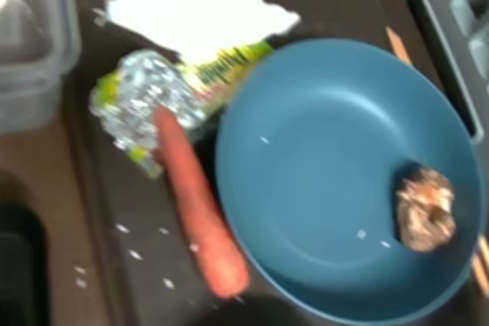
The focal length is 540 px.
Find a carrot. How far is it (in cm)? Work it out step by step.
Pixel: (222, 260)
Edge pixels: (155, 120), (236, 294)
Span in pixels = √((236 − 155)² + (294 − 120)²) = 192 px
Real span ≈ 12.6 cm
Distance = focal length × real span ÷ span in pixels = 540 × 12.6 ÷ 192 = 35.4 cm
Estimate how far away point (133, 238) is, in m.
0.346
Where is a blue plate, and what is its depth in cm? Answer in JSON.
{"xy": [340, 117], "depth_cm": 43.1}
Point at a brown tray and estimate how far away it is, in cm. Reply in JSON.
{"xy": [173, 323], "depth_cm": 33.6}
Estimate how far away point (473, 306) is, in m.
0.413
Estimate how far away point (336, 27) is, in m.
0.467
